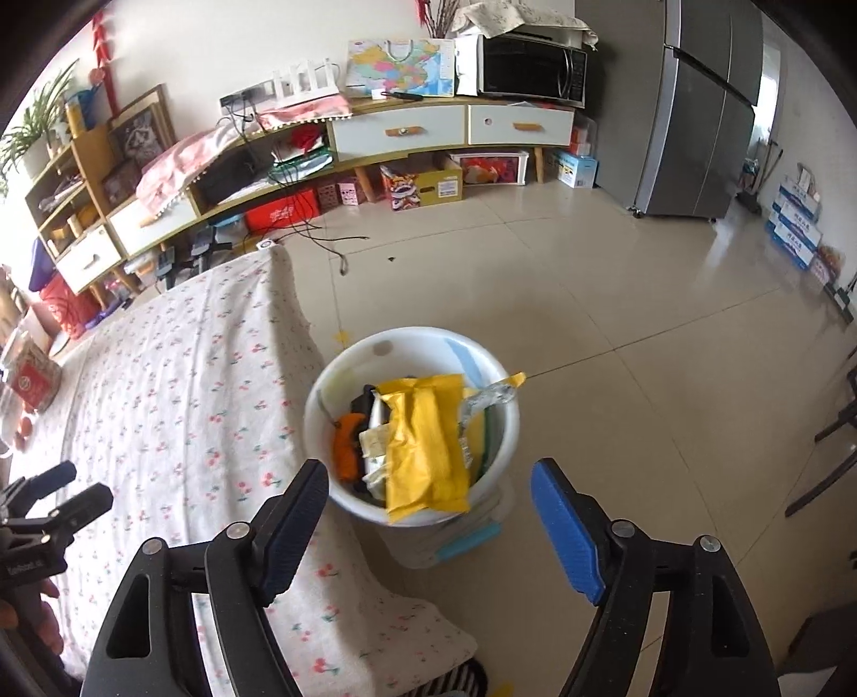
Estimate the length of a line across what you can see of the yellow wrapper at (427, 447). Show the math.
Physical span ≈ 5.6 cm
Endpoints: (387, 450), (459, 445)
Span in pixels = √((459 − 387)² + (450 − 445)²) = 72 px
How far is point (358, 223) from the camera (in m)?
1.054
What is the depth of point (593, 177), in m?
1.197
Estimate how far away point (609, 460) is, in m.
0.547
